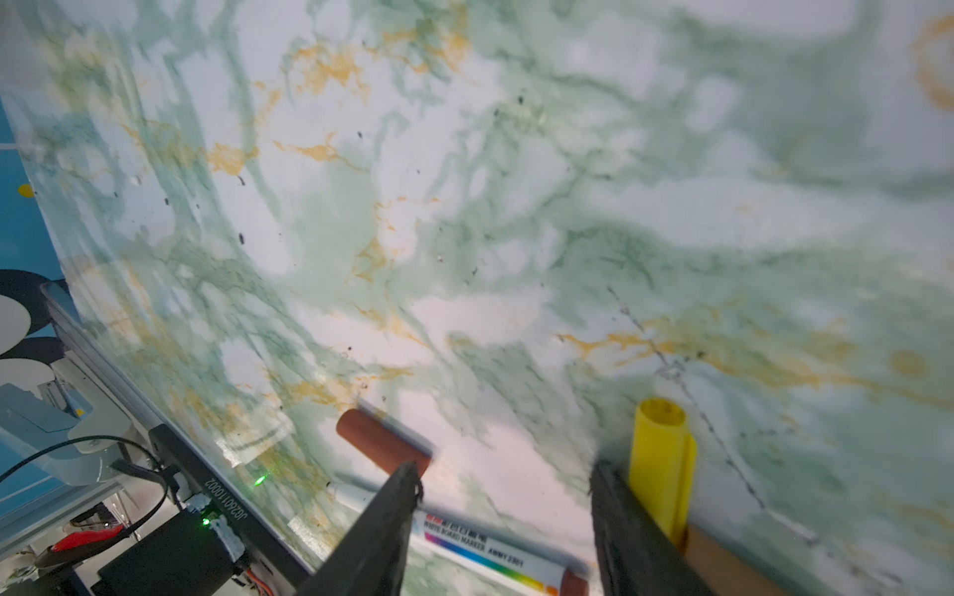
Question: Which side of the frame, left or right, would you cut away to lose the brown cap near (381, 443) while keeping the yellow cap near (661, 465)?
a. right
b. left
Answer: b

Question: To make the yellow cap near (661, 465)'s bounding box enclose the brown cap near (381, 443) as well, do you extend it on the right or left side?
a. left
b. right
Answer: a

